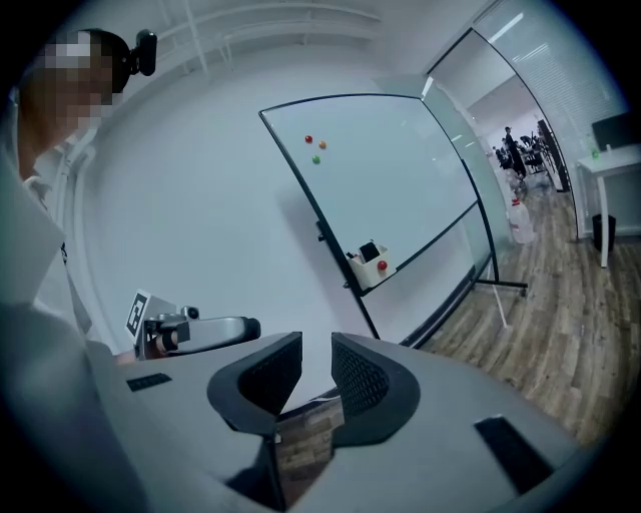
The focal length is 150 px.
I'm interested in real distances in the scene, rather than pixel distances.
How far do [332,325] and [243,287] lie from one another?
606 mm

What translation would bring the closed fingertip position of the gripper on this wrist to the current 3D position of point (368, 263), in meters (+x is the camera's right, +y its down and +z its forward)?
(0.160, -0.033, 0.354)

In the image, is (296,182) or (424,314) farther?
(424,314)

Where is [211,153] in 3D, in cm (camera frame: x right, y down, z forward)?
(-73.8, -70.8, 79.1)

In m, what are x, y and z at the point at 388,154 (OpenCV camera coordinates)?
(0.330, -0.489, 0.609)

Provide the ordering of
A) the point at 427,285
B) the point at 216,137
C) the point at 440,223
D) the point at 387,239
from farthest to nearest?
the point at 427,285
the point at 216,137
the point at 440,223
the point at 387,239

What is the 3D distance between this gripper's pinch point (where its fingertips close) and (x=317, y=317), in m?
0.88

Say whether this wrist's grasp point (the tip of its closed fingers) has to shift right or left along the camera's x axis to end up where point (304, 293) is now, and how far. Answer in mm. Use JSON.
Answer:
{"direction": "left", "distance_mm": 81}

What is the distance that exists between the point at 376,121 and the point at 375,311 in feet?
3.79

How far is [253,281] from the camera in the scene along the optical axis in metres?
0.85

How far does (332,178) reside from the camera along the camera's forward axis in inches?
21.58

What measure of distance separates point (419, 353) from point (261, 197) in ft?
3.27

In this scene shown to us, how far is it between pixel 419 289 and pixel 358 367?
4.252 feet

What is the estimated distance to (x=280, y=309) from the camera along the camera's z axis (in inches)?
34.69

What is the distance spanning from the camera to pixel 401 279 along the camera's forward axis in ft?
3.41

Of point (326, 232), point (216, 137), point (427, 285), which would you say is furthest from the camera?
point (427, 285)

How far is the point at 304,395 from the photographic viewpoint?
0.88 metres

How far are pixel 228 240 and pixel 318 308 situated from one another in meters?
0.69

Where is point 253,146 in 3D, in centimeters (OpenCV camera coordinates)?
(-44.9, -75.6, 85.8)

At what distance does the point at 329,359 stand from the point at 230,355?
43.25 inches

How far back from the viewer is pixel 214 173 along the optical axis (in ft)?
2.63

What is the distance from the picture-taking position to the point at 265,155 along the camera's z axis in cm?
87.5

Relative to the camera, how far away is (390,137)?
2.024 feet

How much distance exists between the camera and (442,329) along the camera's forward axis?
99.8cm

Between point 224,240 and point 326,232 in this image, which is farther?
point 224,240

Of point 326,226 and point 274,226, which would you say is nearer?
point 326,226

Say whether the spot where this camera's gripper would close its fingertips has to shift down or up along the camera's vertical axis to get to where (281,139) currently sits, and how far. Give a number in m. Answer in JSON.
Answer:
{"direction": "up", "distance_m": 0.521}
